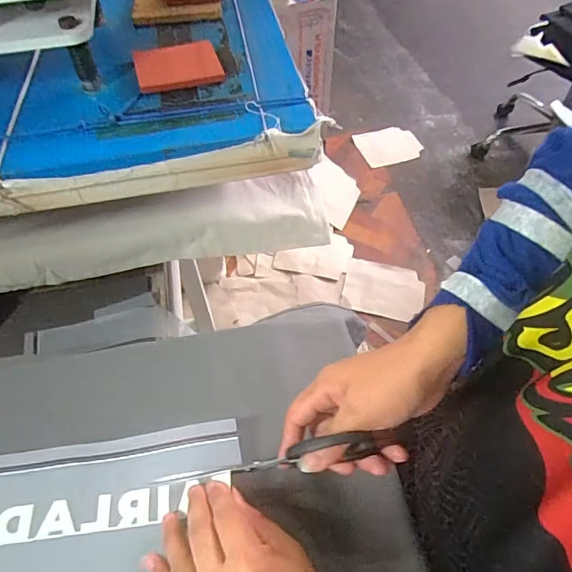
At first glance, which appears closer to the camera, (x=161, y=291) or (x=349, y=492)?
(x=349, y=492)

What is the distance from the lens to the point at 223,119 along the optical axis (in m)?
0.467

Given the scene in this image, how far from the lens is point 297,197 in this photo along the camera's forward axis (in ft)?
1.942

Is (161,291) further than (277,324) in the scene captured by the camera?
Yes

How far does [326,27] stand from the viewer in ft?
5.382

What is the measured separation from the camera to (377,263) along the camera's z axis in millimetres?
1660

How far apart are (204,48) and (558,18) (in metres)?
1.058

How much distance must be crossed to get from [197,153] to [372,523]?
36.4 cm

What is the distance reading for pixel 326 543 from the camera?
0.353 m

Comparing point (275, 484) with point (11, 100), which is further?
point (11, 100)

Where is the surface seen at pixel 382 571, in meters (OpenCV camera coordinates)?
(0.072, 0.212, 0.341)

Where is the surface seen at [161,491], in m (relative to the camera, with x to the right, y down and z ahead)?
(-0.100, 0.166, 0.371)

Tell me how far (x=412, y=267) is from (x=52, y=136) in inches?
56.05

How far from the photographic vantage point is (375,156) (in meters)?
2.100

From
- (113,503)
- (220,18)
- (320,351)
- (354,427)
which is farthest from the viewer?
(220,18)

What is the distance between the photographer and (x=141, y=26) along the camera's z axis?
57.6cm

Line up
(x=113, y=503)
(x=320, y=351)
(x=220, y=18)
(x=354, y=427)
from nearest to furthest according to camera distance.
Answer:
(x=354, y=427)
(x=113, y=503)
(x=320, y=351)
(x=220, y=18)

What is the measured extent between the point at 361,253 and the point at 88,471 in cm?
143.6

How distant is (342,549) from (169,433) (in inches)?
6.50

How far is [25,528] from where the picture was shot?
14.21 inches

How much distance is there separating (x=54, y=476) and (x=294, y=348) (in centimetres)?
23.5

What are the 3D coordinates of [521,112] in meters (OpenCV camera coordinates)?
(1.137, -0.836, 2.211)

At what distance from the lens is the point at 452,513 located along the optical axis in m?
0.361
